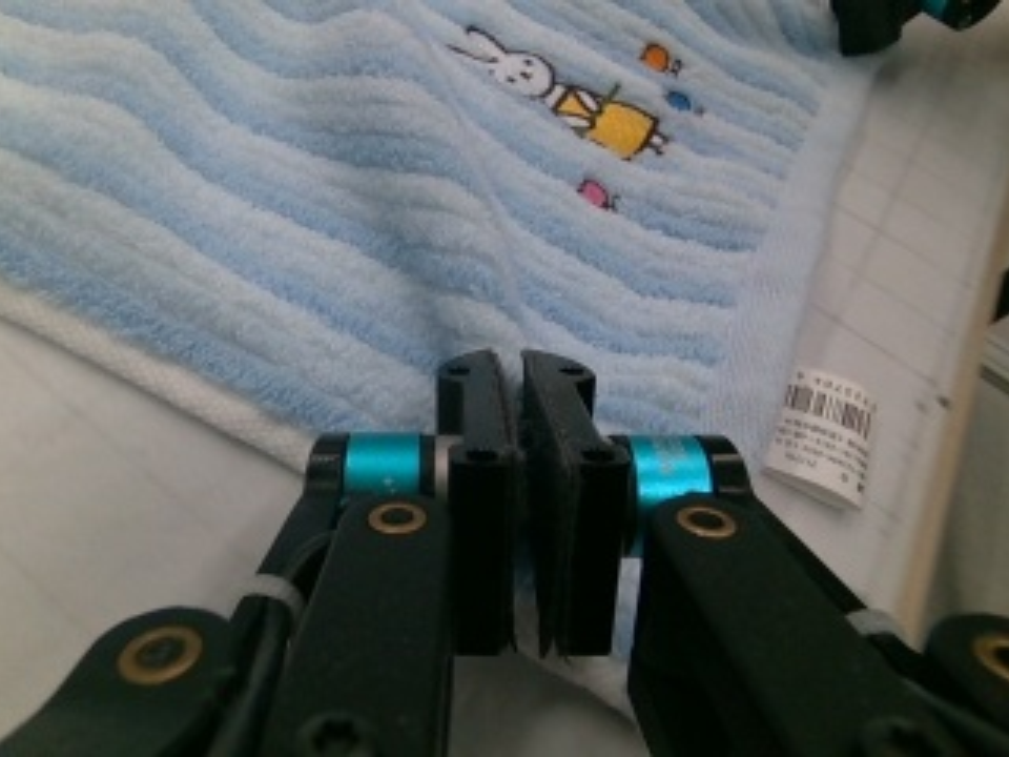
1. What's the actual width across the white label @ (x=824, y=433)?
It's about 19mm across.
2. If I'm looking through this camera, how far away is the white label @ (x=824, y=433)?
It's roughly 137mm from the lens.
